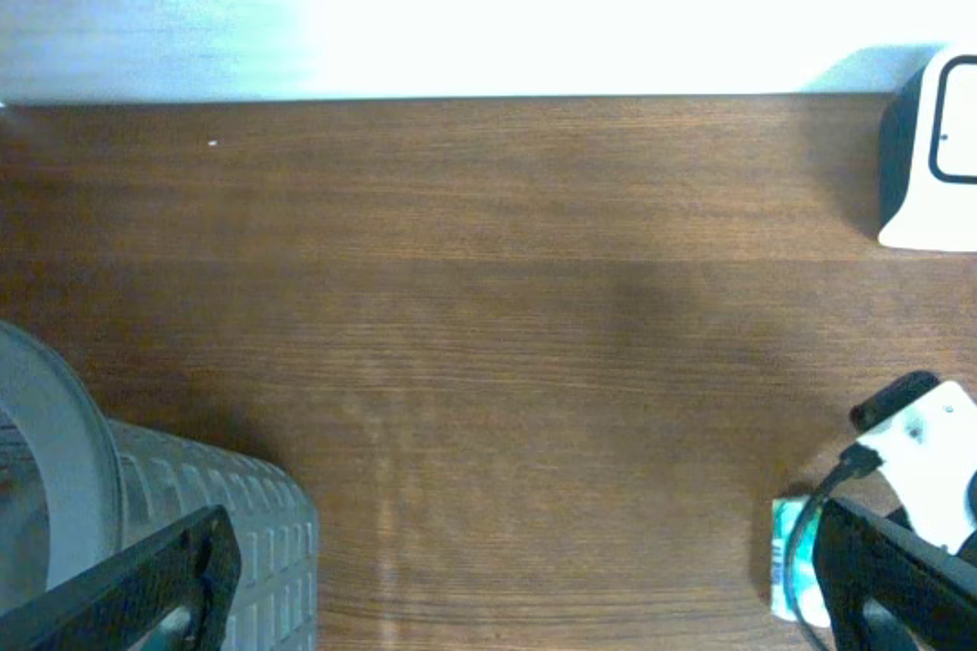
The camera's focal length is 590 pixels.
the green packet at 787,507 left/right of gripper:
Right.
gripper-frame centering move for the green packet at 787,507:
181 mm right; 221 mm down.
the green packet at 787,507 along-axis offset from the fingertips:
242 mm.
